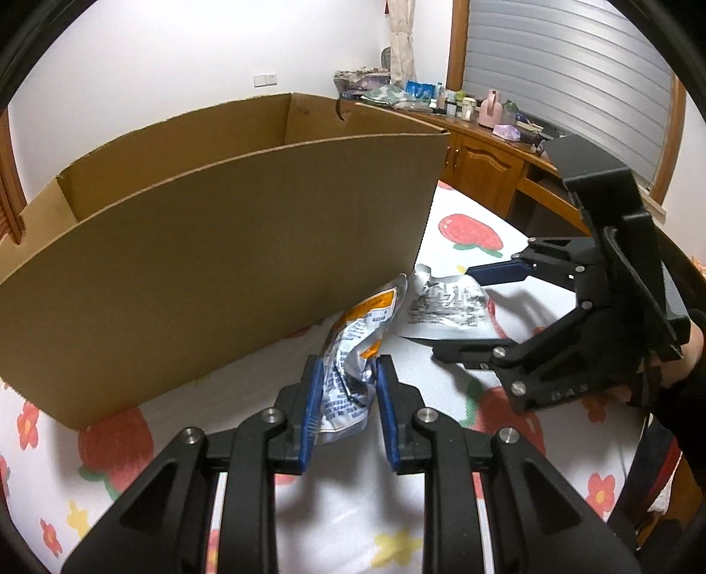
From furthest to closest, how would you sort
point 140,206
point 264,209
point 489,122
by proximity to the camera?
point 489,122
point 264,209
point 140,206

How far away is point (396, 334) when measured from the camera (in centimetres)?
18.0

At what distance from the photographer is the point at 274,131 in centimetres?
27.6

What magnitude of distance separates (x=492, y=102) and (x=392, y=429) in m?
1.611

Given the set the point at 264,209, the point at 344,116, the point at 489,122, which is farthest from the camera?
the point at 489,122

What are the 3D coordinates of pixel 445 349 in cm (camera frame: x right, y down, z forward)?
(5.8, 3.5, 15.7)

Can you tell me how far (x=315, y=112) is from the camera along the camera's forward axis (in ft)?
0.728

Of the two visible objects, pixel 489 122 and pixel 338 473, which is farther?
pixel 489 122

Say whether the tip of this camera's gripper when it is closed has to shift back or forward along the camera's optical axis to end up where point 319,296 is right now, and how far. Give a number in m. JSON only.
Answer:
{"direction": "forward", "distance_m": 0.036}

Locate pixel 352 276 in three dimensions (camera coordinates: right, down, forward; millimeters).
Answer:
(1, -10, 172)

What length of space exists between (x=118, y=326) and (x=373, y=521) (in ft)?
0.506

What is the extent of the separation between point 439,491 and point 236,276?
0.375 feet

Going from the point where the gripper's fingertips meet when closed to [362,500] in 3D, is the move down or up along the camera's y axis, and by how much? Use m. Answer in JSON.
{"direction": "down", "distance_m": 0.071}

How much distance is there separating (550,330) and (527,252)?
94 mm

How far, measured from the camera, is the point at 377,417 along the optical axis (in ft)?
0.463

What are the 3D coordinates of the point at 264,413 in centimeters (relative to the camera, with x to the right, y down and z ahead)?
(-2.8, 3.9, 7.9)

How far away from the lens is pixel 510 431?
0.212 feet

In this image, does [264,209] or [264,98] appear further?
[264,98]

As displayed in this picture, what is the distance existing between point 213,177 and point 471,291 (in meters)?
0.177

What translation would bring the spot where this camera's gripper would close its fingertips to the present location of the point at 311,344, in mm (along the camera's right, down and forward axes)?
(-25, -1, 42)

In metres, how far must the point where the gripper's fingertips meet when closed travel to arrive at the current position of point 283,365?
0.052

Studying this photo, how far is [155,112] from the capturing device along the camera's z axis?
1089mm

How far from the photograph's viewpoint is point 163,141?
0.675 ft

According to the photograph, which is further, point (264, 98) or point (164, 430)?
point (264, 98)

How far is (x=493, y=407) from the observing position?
14.4 cm

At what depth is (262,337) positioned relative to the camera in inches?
6.37

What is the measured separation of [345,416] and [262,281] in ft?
0.245
